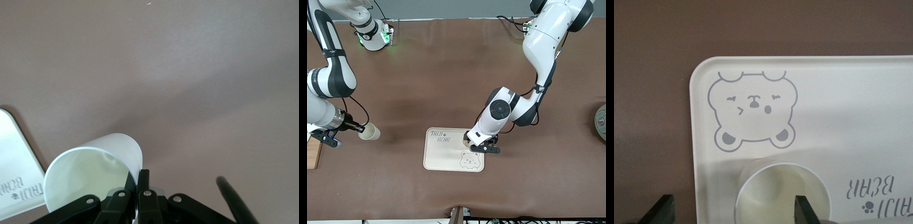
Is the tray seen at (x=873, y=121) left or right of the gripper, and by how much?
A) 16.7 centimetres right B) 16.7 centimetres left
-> A)
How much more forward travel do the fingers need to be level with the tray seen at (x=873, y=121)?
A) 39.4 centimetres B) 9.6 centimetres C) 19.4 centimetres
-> B)
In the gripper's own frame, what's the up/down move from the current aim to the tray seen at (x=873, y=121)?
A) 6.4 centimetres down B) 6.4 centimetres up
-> B)
